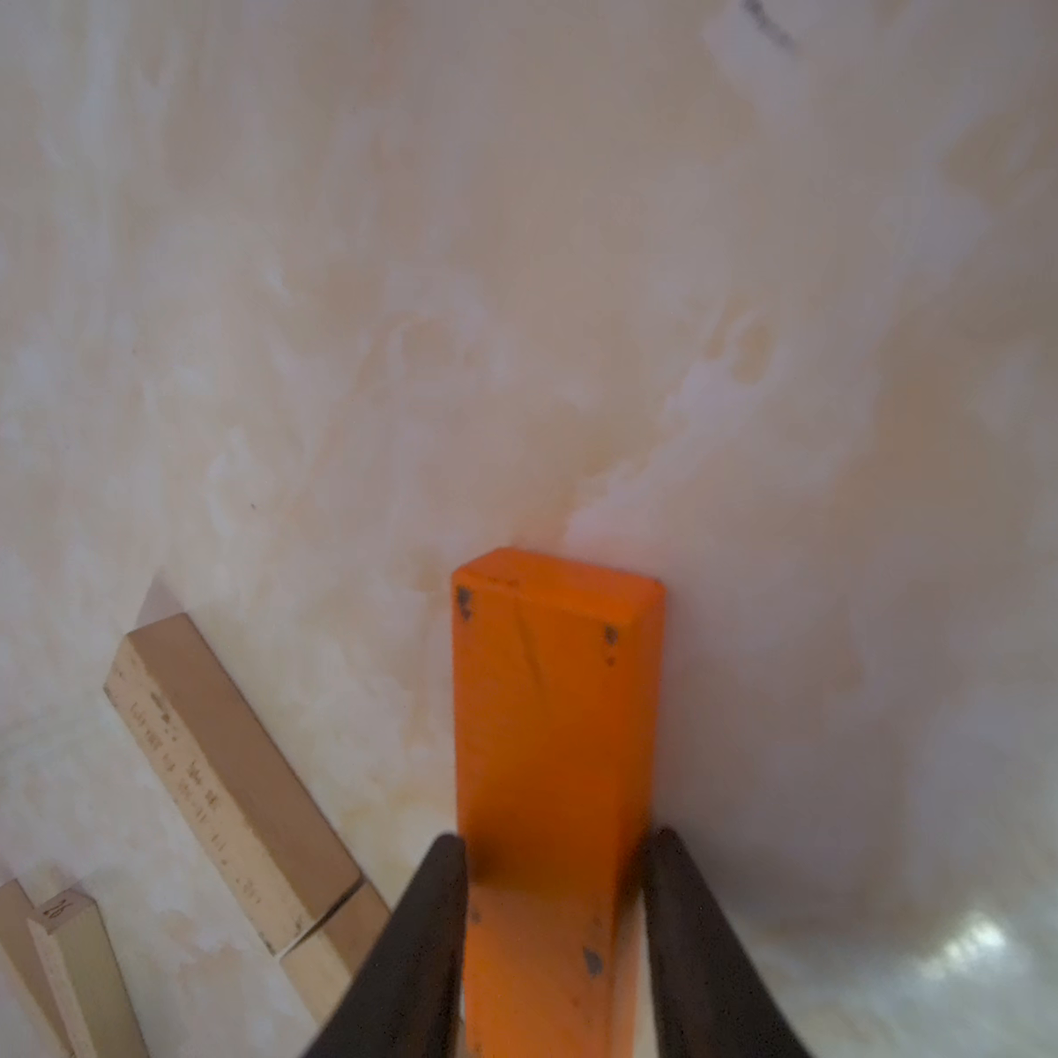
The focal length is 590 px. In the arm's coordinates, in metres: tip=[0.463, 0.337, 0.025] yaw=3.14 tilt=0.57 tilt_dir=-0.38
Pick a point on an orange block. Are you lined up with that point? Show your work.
Orange block: at (556, 725)
Going straight down, the gripper lands at: (550, 868)
Error right in the picture ~ 0.004 m
Error up in the picture ~ 0.029 m
Picture right, in the arm's axes = (cos(yaw), sin(yaw)) = (cos(3.14), sin(3.14)) = (-1.000, 0.002)
Picture up, in the arm's axes = (-sin(yaw), cos(yaw)) = (-0.002, -1.000)
Move = error right * picture right + error up * picture up = 0.004 * (-1.000, 0.002) + 0.029 * (-0.002, -1.000) = (-0.004, -0.029) m
New position = tip + move = (0.463, 0.337) + (-0.004, -0.029) = (0.459, 0.308) m
Distance to move = sqrt((-0.004)**2 + (-0.029)**2) = 0.029 m
Lined up (within 0.02 m)? 0.029 >= 0.02, so no
